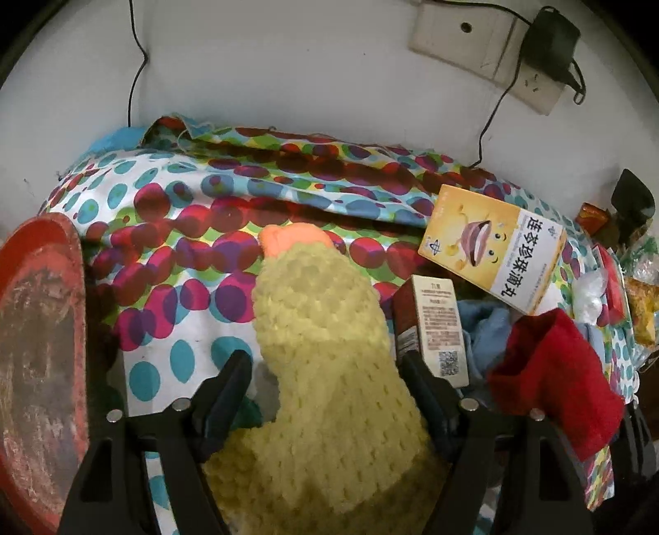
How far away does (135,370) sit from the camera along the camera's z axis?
0.115 meters

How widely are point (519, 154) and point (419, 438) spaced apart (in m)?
0.316

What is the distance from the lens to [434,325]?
11.9 cm

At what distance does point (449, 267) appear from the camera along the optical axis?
139mm

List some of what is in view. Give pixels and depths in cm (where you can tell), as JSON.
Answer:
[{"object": "small brown box", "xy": [437, 326], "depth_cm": 11.9}, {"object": "yellow knitted plush duck", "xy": [325, 350], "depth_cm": 8.4}, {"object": "yellow box", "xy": [490, 252], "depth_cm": 11.8}, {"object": "red cloth", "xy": [552, 377]}, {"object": "worn red tray", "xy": [36, 350]}, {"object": "dotted cloth", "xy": [173, 231], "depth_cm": 15.4}]

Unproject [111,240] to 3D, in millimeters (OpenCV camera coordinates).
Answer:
(-166, -33, 143)

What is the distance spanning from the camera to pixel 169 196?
0.518 ft

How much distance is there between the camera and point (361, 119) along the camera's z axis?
21.3 cm

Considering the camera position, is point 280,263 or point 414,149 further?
point 414,149

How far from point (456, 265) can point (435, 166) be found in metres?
0.152

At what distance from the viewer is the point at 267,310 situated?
9.9 cm

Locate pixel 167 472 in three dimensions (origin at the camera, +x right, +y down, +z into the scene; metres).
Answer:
(-0.040, 0.048, 0.041)

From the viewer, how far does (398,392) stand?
77mm

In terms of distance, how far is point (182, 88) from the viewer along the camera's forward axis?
17.1 centimetres

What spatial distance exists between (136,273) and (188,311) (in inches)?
2.56

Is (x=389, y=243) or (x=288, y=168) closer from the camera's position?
(x=389, y=243)

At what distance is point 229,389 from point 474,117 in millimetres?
299

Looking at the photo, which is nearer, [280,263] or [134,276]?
[280,263]
